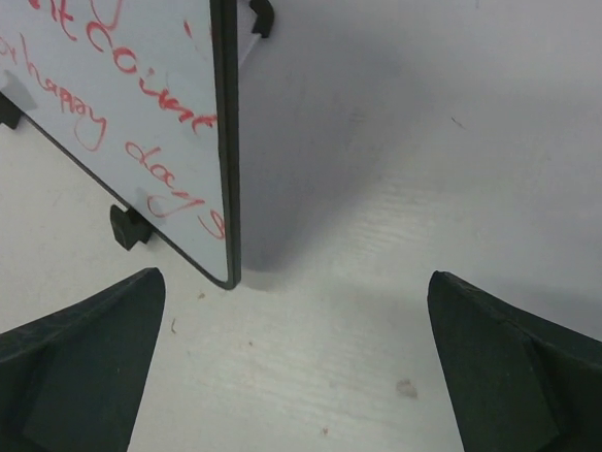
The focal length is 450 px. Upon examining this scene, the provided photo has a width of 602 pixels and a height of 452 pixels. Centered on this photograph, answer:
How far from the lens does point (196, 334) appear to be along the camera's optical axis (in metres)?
0.277

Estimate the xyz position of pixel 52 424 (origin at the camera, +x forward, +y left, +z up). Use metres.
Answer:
(0.085, 0.047, -0.038)

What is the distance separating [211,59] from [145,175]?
0.355ft

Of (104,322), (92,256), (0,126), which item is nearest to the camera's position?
(104,322)

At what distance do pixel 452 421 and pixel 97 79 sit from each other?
0.231 metres

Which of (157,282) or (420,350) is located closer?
(157,282)

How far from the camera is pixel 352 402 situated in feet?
0.795

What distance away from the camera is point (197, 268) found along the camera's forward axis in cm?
25.3

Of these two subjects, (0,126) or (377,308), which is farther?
(0,126)

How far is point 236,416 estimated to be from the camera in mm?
266

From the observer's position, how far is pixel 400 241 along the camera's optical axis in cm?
23.7

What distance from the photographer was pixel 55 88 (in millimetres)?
230

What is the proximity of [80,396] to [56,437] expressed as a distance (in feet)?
0.034

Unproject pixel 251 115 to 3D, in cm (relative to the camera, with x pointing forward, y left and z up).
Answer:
(27.0, 3.0, 6.7)

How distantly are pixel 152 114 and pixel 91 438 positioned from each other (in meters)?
0.118

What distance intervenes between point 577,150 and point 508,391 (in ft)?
0.530

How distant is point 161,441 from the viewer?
0.928ft

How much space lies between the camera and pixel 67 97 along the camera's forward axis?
0.226 meters

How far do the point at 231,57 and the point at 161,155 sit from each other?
0.077 metres

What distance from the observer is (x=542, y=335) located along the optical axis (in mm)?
90

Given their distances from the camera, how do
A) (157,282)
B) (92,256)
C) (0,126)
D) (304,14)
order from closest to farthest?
1. (157,282)
2. (304,14)
3. (92,256)
4. (0,126)

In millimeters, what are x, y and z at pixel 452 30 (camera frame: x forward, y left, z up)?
(232, -79, 102)
